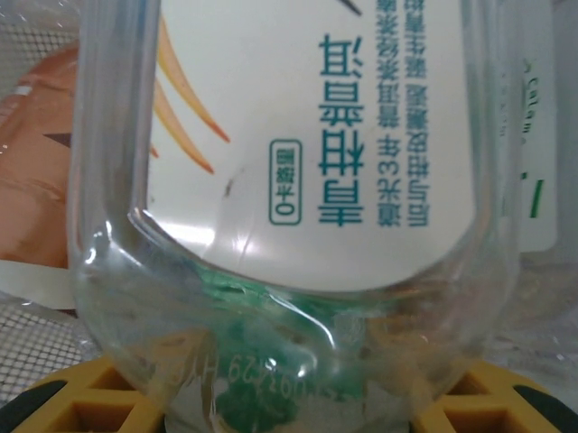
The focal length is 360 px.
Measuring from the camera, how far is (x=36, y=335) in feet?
0.46

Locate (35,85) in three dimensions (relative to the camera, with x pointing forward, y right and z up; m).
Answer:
(0.115, -0.082, 0.042)

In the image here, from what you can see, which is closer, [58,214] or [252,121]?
[252,121]

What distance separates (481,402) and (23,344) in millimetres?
157

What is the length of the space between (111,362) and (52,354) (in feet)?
0.31

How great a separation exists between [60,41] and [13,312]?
11.6 centimetres

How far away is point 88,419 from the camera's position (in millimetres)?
60

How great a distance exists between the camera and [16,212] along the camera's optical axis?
10.2 centimetres

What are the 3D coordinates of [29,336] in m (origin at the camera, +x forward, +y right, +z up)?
(0.139, -0.102, -0.048)

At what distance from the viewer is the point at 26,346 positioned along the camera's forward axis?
137 millimetres

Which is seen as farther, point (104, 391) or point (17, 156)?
point (17, 156)

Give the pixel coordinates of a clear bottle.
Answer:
(298, 180)

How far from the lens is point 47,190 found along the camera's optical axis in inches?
4.16

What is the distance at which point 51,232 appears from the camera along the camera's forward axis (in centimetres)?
10.5

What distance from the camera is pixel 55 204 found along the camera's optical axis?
0.348ft

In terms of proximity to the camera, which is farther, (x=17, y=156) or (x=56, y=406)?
(x=17, y=156)

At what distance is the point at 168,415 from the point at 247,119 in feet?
0.17

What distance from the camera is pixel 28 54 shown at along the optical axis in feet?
0.48
